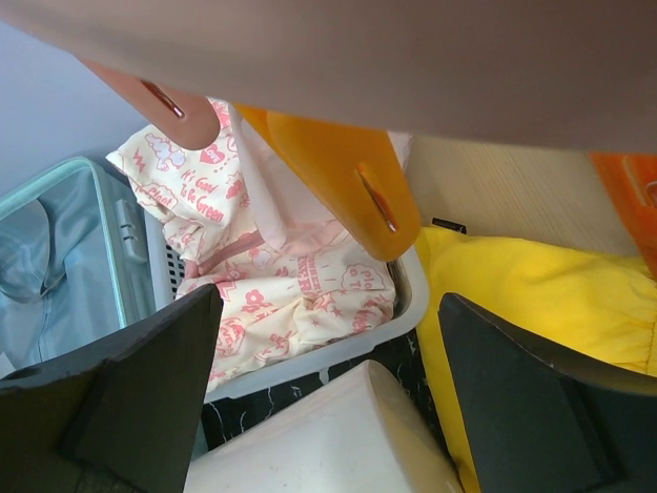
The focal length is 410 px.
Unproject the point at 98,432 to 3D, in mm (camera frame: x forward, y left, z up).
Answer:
(75, 42, -34)

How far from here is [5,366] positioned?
0.570m

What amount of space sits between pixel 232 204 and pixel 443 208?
0.233m

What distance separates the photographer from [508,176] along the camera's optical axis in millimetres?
457

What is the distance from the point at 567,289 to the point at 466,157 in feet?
0.649

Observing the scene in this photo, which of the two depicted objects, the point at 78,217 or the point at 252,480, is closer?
the point at 252,480

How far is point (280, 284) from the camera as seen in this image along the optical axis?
1.183ft

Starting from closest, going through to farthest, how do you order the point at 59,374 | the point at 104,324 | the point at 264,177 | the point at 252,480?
the point at 59,374, the point at 252,480, the point at 264,177, the point at 104,324

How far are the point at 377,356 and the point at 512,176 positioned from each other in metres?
0.249

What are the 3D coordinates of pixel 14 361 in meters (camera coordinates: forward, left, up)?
(0.574, 0.443, -0.161)

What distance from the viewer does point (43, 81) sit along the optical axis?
0.434 m

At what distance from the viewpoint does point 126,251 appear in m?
0.476

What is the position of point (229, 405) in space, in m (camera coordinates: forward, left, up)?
(0.479, 0.116, -0.186)

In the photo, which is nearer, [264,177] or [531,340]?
[531,340]

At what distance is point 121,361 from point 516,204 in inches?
17.40

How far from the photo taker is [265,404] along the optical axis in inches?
18.33

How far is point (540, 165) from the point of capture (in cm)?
44.9

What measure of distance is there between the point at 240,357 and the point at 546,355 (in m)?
0.318

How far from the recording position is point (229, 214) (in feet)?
1.329

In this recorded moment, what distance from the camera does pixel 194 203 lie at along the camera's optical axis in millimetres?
423

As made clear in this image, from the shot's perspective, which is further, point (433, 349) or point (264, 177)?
point (433, 349)

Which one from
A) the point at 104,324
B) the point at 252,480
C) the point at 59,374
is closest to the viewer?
the point at 59,374

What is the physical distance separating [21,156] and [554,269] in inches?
24.17
